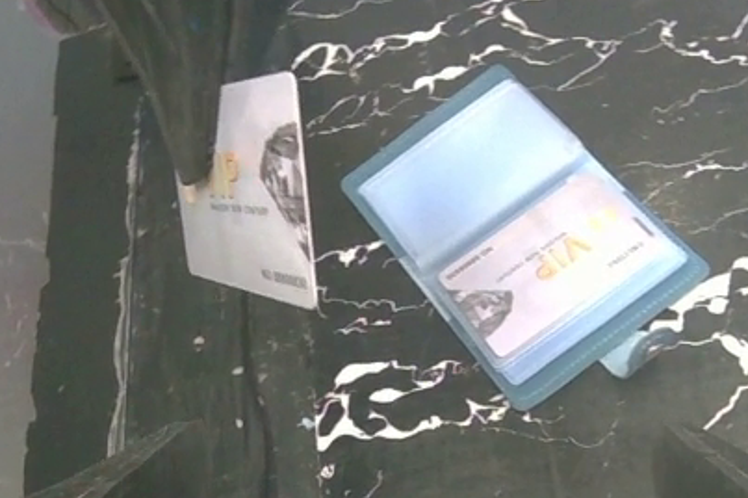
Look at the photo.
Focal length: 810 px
Measured side to side, is the light-blue card holder at (489, 153) larger than 2.2 inches? Return a boolean.

true

I'd like the distance from the camera to the light-blue card holder at (489, 153). Report lengths in inches. Number only.

15.5

What distance is there between the light-blue card holder at (489, 153) and the thin credit card at (578, 246)? Report lengths in inches. Number only.

2.7

how long the thin credit card at (578, 246) is? Report lengths in inches. Number only.

3.5

